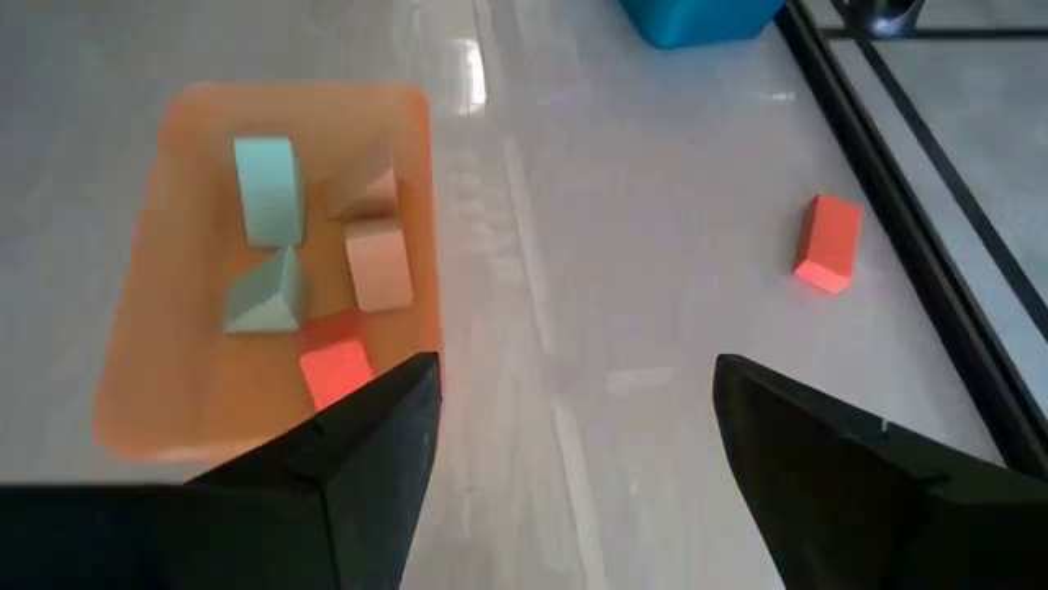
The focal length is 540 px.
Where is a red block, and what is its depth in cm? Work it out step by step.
Location: (333, 361)
Opposite edges: (302, 368), (366, 351)
Span in pixels = sqrt((366 - 302)^2 + (368 - 351)^2) = 66 px
True span ≈ 2.9 cm
Depth = focal length * true span / span in pixels = 540 * 2.9 / 66 = 23.7 cm
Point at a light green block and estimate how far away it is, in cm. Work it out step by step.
Location: (267, 164)
Opposite edges: (240, 195), (300, 186)
Span in pixels = sqrt((300 - 240)^2 + (195 - 186)^2) = 61 px
True span ≈ 3.2 cm
Depth = focal length * true span / span in pixels = 540 * 3.2 / 61 = 28.3 cm
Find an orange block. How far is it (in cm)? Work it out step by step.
Location: (827, 251)
Opposite edges: (801, 238), (855, 249)
Span in pixels = sqrt((855 - 801)^2 + (249 - 238)^2) = 55 px
True span ≈ 3.3 cm
Depth = focal length * true span / span in pixels = 540 * 3.3 / 55 = 32.4 cm
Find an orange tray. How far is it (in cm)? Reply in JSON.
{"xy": [202, 387], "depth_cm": 26.1}
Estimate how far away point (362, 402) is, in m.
0.082
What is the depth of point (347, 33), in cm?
39.5
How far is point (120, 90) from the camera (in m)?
0.347
